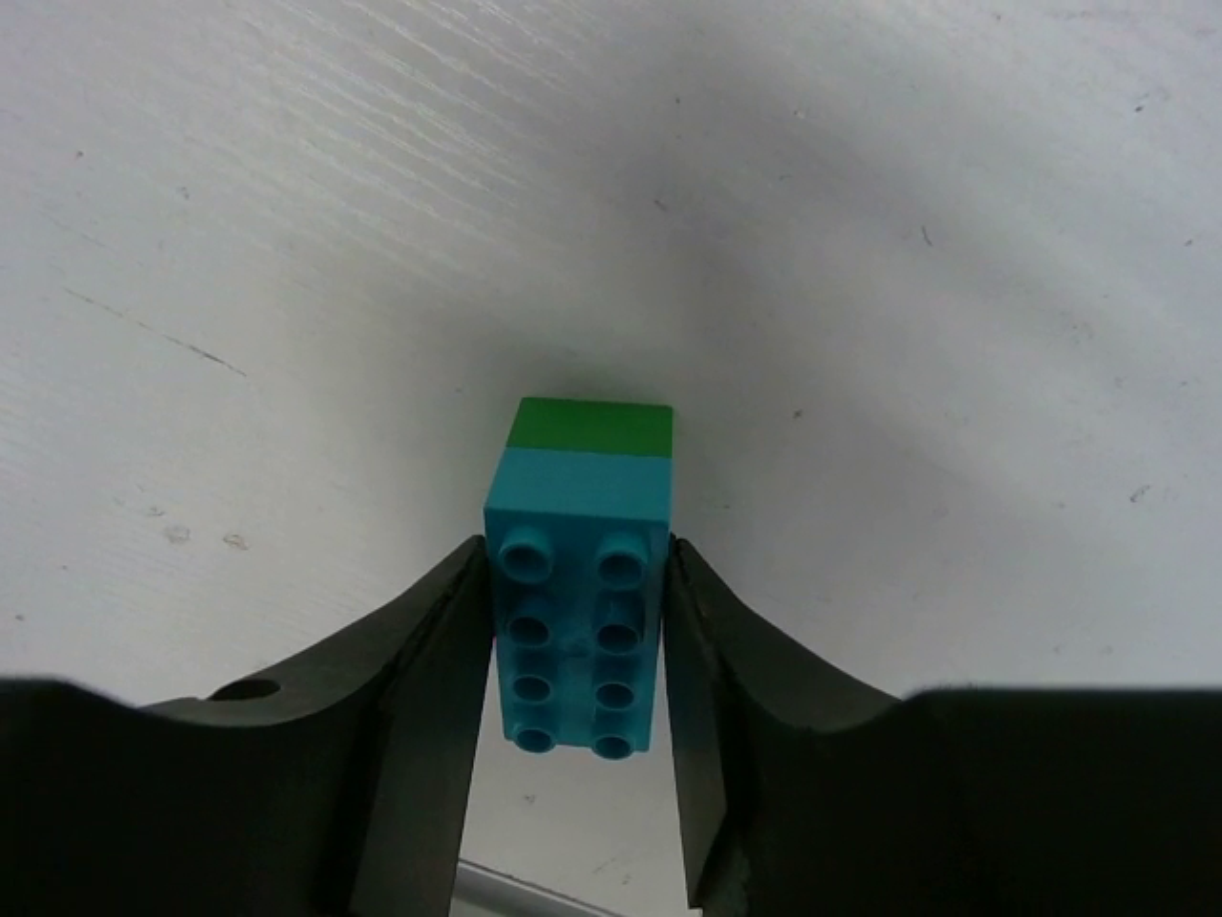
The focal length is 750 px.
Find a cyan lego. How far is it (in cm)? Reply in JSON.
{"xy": [575, 520], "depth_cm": 12.5}
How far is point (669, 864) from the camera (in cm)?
25.8
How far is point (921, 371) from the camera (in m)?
0.145
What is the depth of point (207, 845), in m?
0.048
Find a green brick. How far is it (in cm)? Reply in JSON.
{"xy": [613, 428], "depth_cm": 14.6}
